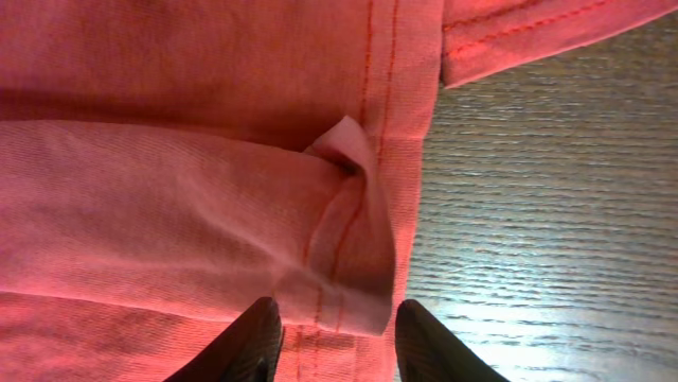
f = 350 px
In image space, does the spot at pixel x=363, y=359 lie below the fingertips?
yes

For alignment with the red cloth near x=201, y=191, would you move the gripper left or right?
left

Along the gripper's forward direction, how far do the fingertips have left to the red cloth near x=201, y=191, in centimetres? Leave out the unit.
1.5

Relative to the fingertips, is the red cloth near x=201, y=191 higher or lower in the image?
higher

